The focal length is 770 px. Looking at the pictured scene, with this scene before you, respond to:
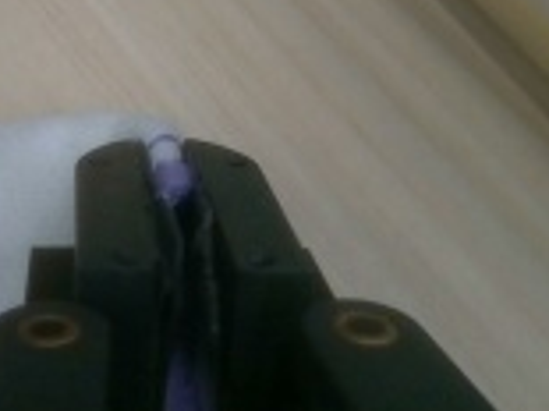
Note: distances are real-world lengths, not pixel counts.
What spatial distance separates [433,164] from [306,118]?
24 mm

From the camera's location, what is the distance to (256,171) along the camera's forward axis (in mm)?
95

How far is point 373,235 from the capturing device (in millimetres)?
142

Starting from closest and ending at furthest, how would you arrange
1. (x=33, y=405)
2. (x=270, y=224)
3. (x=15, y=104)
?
1. (x=33, y=405)
2. (x=270, y=224)
3. (x=15, y=104)

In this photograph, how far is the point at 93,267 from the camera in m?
0.073

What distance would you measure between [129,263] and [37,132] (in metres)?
0.061

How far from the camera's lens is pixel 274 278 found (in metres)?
0.076

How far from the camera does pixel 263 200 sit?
0.292ft

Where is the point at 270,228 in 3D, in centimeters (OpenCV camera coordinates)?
(-0.1, 0.2, 8.3)

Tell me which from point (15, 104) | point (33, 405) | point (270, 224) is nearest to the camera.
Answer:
point (33, 405)

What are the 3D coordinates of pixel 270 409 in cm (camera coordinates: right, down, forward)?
(-0.1, 2.0, 7.8)

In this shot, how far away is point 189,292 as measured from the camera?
0.285 feet

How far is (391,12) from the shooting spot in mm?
155

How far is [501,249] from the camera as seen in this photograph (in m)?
0.145

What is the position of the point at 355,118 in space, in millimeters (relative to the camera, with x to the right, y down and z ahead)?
(14, -16, 147)

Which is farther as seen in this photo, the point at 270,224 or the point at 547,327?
the point at 547,327

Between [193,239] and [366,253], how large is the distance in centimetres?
5.7

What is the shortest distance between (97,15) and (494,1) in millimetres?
74

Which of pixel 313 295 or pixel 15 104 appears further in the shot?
pixel 15 104

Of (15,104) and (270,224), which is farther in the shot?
(15,104)

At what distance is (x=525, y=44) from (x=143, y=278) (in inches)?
4.14

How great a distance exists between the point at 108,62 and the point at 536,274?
0.083 meters

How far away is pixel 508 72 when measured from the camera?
15.5 centimetres
